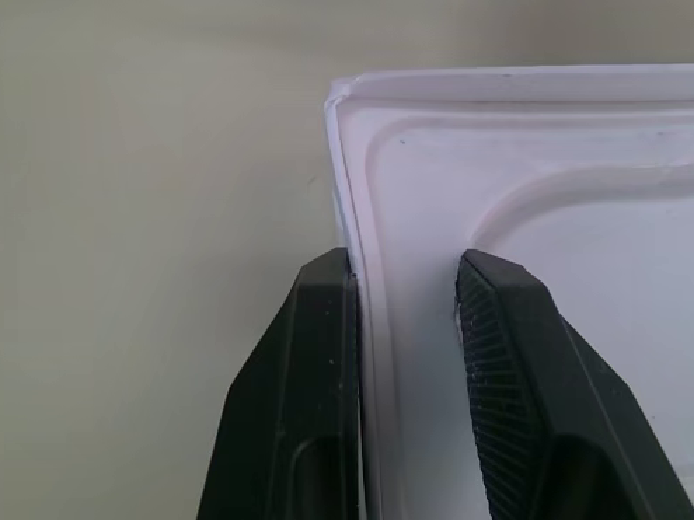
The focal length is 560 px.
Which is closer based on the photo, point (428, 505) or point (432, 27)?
point (428, 505)

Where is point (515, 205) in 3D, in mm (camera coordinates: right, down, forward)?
(33, -11, 107)

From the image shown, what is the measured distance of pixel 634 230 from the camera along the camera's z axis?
11.0 cm

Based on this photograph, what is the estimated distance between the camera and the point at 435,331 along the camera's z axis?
96mm

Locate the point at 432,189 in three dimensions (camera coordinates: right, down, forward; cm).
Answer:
(1.6, -1.3, 10.4)

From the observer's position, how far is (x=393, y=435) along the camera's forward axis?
0.288 feet

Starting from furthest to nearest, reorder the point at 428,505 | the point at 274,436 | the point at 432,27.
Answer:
the point at 432,27 → the point at 428,505 → the point at 274,436

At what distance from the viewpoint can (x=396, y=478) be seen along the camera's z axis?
0.09m

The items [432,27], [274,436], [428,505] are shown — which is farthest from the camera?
[432,27]

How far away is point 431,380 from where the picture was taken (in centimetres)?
9.2

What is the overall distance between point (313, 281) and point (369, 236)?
0.073ft

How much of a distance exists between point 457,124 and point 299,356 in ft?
0.21

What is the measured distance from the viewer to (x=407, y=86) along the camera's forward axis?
4.17 inches

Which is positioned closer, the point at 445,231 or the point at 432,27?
the point at 445,231

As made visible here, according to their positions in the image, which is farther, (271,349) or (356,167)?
(356,167)

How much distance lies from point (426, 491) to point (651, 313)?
56 mm

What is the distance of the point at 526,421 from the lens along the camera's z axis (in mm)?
62

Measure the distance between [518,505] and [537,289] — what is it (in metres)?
0.03

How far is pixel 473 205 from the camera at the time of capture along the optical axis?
4.10 inches

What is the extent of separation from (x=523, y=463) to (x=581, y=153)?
7.1 centimetres

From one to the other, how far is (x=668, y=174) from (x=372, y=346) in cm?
7.3

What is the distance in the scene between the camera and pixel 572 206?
0.11m

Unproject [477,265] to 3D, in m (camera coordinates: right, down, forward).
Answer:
(0.019, 0.001, 0.082)
